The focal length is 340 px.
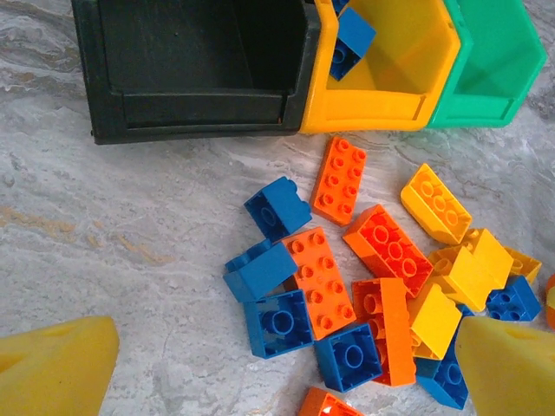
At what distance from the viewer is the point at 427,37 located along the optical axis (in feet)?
0.846

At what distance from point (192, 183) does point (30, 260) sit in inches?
3.65

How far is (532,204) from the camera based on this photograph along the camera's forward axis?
1.202ft

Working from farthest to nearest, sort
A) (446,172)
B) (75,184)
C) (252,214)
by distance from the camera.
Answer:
(446,172) > (252,214) > (75,184)

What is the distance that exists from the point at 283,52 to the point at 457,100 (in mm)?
161

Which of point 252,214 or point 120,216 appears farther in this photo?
point 252,214

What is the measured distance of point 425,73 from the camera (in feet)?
0.864

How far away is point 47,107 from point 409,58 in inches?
10.20

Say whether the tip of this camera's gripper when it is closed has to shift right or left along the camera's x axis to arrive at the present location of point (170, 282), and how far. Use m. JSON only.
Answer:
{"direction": "left", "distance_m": 0.065}

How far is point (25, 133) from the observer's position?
183mm

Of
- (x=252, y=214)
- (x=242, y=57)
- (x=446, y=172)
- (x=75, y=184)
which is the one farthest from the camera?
(x=446, y=172)

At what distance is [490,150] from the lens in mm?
362

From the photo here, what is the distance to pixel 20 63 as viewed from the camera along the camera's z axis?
191mm

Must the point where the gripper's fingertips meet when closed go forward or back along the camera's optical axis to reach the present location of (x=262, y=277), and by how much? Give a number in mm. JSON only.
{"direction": "forward", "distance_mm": 90}

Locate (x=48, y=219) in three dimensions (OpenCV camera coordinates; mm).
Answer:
(-122, 6, 176)

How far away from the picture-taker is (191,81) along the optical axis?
0.757 ft

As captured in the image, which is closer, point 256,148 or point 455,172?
point 256,148

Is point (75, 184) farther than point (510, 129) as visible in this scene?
No

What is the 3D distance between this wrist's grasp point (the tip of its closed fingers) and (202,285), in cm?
11.8

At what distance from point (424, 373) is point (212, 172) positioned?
196mm

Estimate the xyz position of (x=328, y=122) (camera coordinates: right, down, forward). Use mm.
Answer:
(31, -58, 228)

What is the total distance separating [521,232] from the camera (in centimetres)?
34.4

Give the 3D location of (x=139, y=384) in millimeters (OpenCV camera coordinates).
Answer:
(-73, 90, 173)

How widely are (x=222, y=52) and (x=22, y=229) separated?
172 millimetres

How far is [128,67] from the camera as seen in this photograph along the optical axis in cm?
21.5

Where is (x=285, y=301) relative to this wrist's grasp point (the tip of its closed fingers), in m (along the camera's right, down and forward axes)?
(0.001, 0.020, 0.109)

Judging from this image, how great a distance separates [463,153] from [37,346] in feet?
1.203
